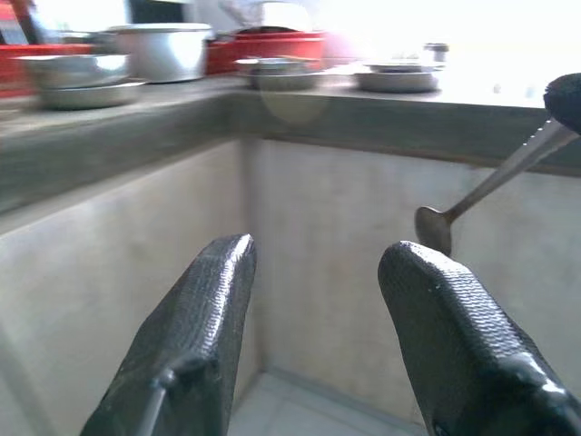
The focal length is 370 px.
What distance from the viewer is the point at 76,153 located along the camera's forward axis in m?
0.452

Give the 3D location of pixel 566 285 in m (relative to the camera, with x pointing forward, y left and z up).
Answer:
(0.608, -0.448, -0.110)

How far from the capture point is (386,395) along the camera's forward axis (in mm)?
891

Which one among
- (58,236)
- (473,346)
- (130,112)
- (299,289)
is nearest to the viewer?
(473,346)

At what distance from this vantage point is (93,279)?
1.663 ft

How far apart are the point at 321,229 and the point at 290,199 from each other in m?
0.090

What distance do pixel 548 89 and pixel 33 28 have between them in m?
0.908

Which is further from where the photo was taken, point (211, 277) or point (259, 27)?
point (259, 27)

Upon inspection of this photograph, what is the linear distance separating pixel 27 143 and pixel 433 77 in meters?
0.623

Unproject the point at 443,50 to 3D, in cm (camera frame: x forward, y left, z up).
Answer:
(90.3, -36.4, 41.2)

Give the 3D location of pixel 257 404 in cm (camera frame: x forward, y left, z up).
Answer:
(95.2, 9.6, -47.9)

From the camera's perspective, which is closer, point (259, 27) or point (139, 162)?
point (139, 162)

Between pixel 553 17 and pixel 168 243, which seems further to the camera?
pixel 553 17

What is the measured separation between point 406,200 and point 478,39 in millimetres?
614

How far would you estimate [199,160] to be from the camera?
66.3 cm

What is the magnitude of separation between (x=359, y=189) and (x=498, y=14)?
2.166 feet

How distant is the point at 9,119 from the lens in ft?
1.439

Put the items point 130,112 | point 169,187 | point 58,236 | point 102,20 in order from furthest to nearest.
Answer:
1. point 102,20
2. point 169,187
3. point 130,112
4. point 58,236

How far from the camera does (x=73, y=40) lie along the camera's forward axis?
95.7 centimetres

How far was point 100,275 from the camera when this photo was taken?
515 mm

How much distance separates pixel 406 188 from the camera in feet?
2.142

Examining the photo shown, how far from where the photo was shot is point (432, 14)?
99.4cm

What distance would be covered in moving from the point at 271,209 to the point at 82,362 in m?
0.445
